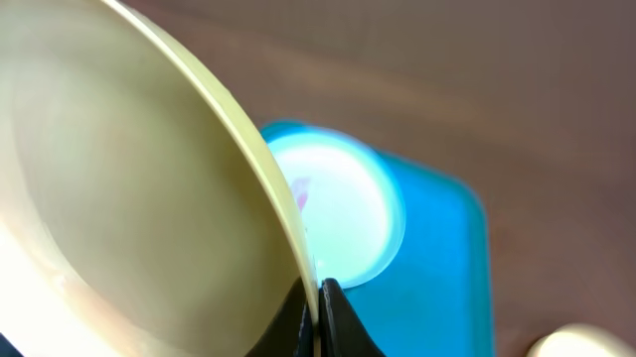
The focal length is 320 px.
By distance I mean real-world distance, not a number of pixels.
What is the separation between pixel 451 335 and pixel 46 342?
33.9 centimetres

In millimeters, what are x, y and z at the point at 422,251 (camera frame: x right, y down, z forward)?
(126, 87, 377)

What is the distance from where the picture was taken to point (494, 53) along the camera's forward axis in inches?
19.21

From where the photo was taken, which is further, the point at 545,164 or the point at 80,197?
the point at 545,164

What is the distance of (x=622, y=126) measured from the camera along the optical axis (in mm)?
583

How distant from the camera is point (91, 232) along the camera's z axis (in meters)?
0.130

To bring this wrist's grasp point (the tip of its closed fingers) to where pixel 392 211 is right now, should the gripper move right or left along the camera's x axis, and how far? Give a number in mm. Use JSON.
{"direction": "right", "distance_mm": 90}

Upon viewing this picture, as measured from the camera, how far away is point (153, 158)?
0.339 ft

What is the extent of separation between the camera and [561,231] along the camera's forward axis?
1.558 ft

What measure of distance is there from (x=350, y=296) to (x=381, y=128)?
0.249 m

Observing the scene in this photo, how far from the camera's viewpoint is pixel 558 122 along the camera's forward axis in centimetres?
58.7

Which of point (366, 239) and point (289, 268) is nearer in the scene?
point (289, 268)

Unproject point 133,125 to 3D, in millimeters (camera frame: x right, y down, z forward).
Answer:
(-56, -16, 99)

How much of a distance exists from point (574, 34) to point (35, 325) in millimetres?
646

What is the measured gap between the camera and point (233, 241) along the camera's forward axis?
0.106 meters

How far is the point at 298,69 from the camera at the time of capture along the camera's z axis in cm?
48.3

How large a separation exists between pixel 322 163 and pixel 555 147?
1.556 ft

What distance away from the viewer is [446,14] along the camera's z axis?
0.447 m

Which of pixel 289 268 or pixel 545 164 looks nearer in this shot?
pixel 289 268

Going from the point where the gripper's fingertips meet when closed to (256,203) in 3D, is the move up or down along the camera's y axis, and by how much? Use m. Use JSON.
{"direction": "up", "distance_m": 0.027}

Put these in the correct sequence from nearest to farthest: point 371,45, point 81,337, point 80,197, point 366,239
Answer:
1. point 80,197
2. point 81,337
3. point 366,239
4. point 371,45

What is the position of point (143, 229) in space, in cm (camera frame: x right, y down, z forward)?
(-6.3, 1.9, 11.8)

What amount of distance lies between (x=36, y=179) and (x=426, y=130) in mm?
474

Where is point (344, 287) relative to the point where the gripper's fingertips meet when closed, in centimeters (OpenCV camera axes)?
(2.9, 7.5, 22.7)

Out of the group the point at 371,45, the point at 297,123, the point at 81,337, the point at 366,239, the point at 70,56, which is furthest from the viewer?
the point at 371,45

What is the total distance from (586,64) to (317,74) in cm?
41.4

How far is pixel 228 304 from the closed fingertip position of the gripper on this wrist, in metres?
0.042
